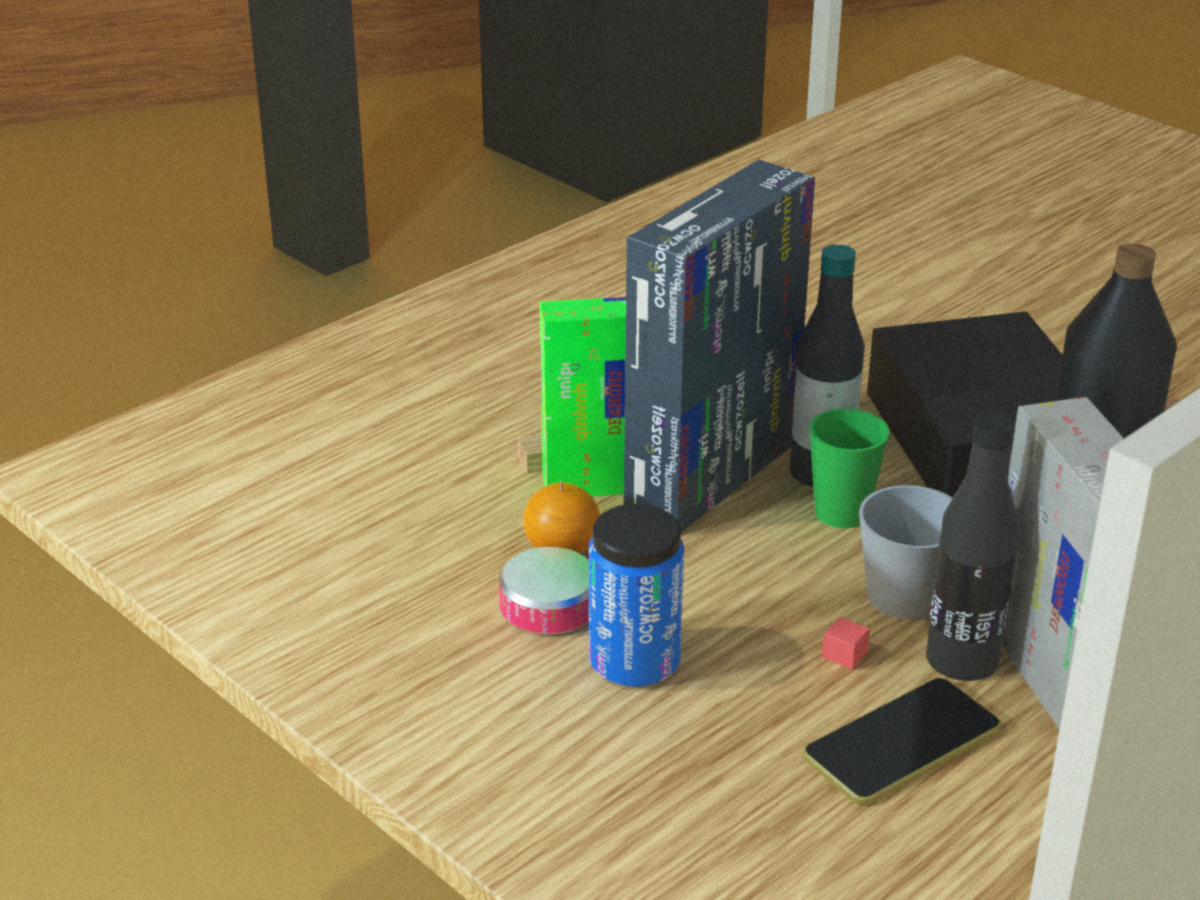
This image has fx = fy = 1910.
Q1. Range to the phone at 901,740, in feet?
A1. 4.8 ft.

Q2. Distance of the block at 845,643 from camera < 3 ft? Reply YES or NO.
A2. NO.

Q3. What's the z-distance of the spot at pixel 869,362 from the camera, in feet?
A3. 6.5 ft.

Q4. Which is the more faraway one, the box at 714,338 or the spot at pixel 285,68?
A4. The spot at pixel 285,68.

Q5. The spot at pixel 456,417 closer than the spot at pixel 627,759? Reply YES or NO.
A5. NO.

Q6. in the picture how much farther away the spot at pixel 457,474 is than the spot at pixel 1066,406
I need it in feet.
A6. 1.0 ft.

